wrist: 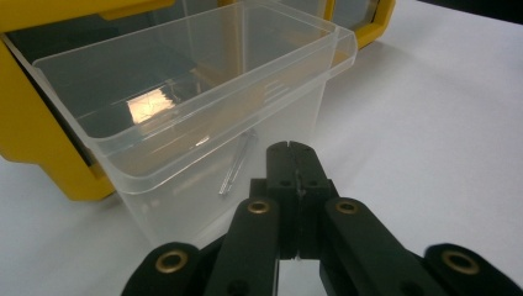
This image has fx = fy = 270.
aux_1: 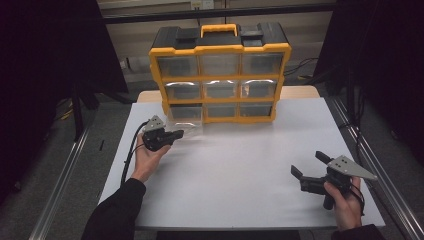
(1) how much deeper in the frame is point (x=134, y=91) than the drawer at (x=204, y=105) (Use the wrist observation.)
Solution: 0.068 m
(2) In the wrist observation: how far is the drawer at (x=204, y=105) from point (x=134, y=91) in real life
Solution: 0.089 m
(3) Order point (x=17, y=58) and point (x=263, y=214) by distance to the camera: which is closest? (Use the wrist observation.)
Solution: point (x=263, y=214)
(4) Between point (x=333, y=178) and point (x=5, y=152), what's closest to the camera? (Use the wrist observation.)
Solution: point (x=5, y=152)
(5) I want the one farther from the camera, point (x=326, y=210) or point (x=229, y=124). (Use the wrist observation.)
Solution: point (x=229, y=124)
